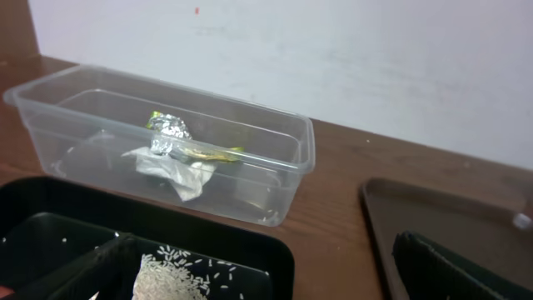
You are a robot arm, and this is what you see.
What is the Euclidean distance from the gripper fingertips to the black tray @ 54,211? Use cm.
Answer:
~28.0 centimetres.
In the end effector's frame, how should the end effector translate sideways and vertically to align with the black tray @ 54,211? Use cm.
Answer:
Left: 21.7 centimetres; down: 10.2 centimetres.
